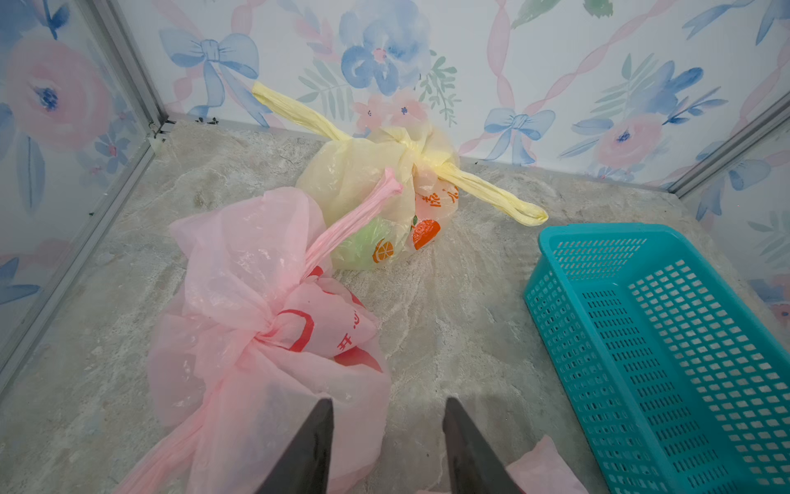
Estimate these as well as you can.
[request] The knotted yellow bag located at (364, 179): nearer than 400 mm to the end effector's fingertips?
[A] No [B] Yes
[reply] B
